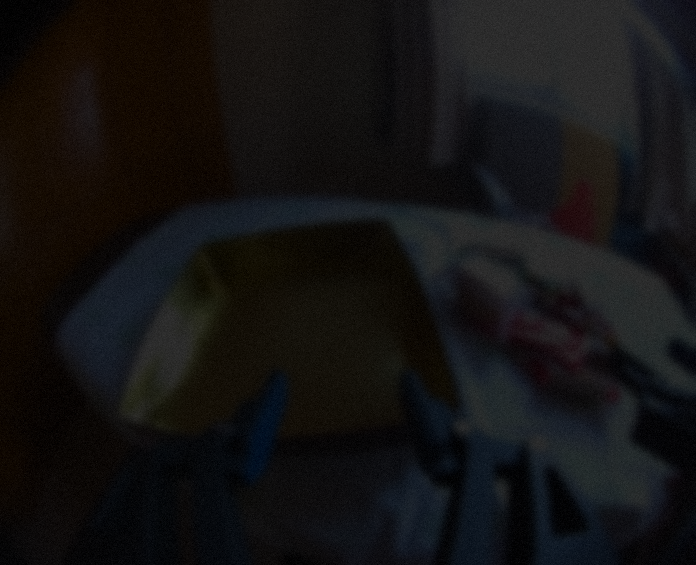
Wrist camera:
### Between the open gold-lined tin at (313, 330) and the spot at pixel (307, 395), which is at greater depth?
Looks like the open gold-lined tin at (313, 330).

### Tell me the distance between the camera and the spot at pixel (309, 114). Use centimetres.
I'd say 119.8 cm.

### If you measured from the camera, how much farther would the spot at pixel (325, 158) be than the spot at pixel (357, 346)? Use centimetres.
Roughly 109.2 cm.

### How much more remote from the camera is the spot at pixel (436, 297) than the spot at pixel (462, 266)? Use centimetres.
Looks like 4.0 cm.

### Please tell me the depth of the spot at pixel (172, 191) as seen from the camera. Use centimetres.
Estimated at 112.3 cm.

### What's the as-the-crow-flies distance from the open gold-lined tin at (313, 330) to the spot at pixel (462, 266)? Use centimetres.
My estimate is 17.3 cm.

